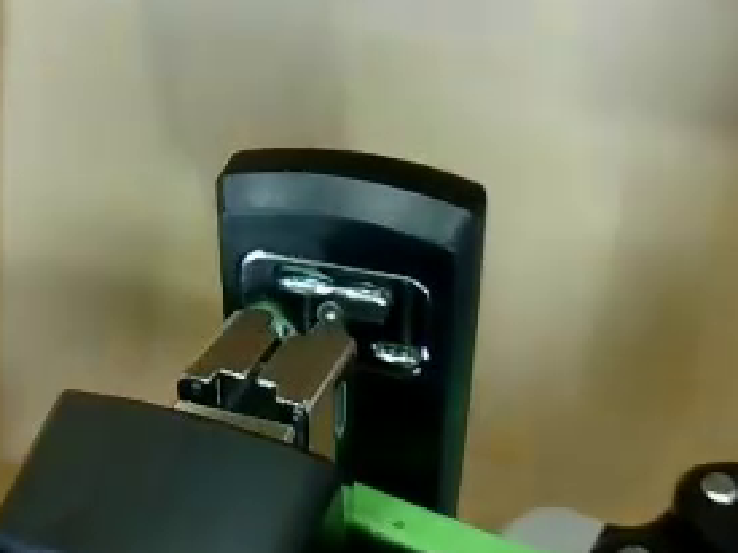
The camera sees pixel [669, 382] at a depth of 0.253 m.
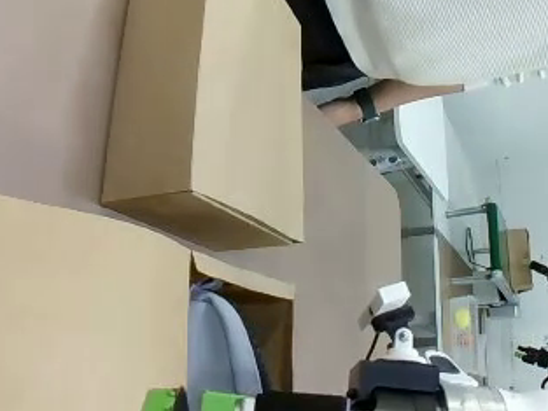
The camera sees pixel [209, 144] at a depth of 0.477 m.
